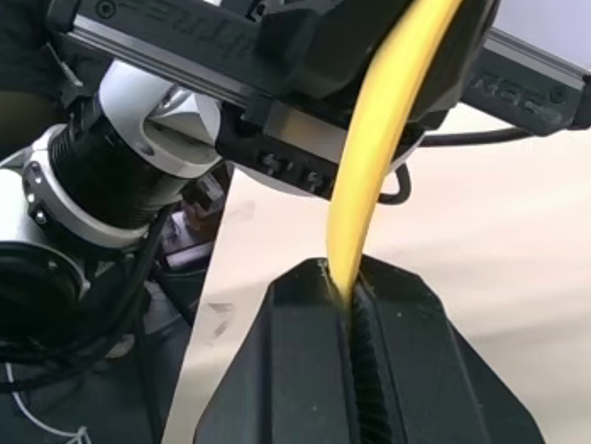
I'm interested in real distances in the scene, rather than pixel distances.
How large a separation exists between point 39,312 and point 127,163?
0.087 meters

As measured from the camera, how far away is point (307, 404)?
0.065 metres

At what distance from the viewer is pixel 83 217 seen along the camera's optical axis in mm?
286

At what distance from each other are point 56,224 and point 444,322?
24.8cm

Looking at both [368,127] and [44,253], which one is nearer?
[368,127]

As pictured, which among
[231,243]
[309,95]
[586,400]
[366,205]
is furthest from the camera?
[231,243]

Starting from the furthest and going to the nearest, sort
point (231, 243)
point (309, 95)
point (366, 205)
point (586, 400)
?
1. point (231, 243)
2. point (586, 400)
3. point (309, 95)
4. point (366, 205)

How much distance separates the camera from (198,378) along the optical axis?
1.161 feet

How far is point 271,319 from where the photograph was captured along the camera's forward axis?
7.6 centimetres

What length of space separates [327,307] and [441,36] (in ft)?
0.120

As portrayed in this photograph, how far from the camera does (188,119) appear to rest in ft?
0.812

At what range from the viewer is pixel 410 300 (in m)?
0.078

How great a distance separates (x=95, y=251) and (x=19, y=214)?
3.7 cm

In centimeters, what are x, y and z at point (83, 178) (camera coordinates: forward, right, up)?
(28.0, -9.0, 1.8)

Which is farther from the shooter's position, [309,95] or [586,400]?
[586,400]

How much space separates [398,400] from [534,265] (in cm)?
33.7

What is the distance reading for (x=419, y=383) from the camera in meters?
0.067

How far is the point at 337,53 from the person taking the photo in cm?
10.0

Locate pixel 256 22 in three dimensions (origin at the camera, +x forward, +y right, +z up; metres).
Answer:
(0.136, -0.008, 0.041)

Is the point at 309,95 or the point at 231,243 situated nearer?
the point at 309,95

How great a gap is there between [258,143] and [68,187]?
171mm

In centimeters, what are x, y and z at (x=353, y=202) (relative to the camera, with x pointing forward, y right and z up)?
(8.4, 0.7, 0.2)

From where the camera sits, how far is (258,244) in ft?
1.617
